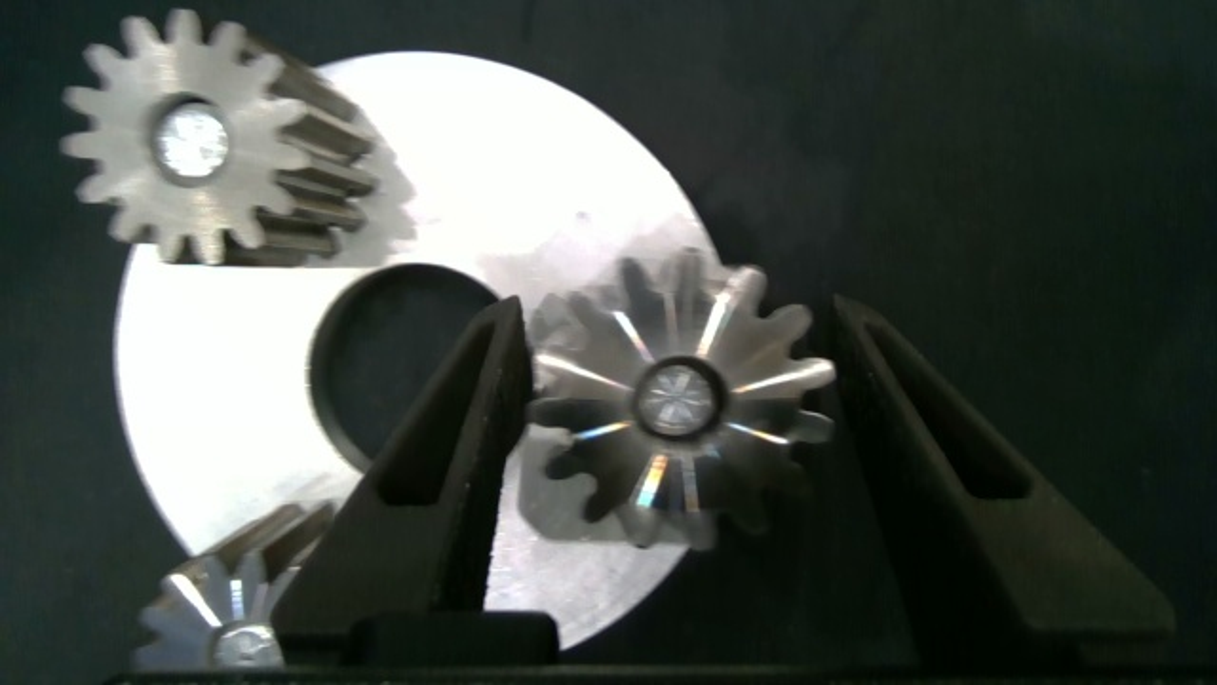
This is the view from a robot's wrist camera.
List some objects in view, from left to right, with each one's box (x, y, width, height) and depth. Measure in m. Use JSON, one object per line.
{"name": "white ring disc", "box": [116, 53, 599, 594], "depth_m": 0.125}
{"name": "metal spur gear", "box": [531, 251, 304, 297], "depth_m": 0.100}

